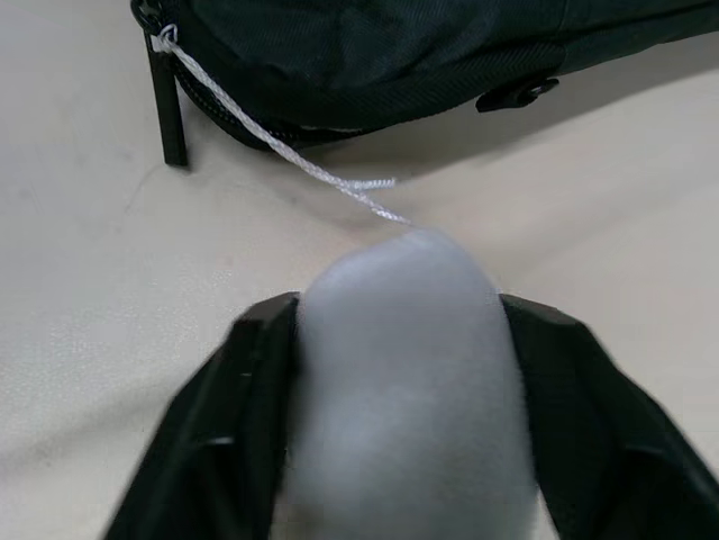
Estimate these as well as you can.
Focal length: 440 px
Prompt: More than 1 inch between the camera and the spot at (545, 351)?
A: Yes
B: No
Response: A

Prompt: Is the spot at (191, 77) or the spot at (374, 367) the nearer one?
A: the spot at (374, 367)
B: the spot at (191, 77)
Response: A

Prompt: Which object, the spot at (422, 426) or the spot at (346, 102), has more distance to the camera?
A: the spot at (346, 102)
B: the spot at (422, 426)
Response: A

